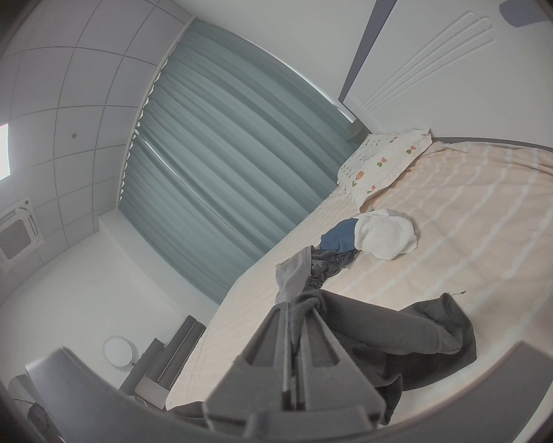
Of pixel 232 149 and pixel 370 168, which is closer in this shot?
pixel 370 168

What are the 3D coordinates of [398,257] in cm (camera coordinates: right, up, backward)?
(29.0, -8.7, -33.0)

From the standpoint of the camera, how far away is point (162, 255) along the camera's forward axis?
8.588 feet

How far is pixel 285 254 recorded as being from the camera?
3.563ft

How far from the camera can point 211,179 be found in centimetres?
178.9

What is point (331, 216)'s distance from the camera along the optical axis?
0.89 m

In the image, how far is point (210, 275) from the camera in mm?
2483

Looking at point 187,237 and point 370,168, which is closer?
point 370,168

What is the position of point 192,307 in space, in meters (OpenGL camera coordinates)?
(-1.452, -1.468, -2.483)

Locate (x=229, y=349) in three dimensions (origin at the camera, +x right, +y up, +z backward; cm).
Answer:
(-23.5, -62.2, -67.5)

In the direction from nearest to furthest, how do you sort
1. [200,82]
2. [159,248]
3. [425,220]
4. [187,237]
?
[425,220] < [200,82] < [187,237] < [159,248]

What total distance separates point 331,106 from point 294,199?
3.167 ft

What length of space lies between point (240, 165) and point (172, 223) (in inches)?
56.02

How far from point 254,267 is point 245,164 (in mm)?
1046

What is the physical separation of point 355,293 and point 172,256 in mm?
2975

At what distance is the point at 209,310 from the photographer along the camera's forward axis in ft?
8.70

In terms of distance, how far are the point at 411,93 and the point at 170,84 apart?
234.9 centimetres

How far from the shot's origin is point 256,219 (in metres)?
1.87

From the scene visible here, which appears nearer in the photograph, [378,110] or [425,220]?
[425,220]

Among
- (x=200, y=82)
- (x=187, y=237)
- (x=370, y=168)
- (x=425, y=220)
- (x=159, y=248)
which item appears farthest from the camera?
(x=159, y=248)

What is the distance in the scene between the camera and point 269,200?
1739 mm

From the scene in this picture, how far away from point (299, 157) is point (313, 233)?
874 millimetres

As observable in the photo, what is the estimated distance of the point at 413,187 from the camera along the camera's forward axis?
1.416ft
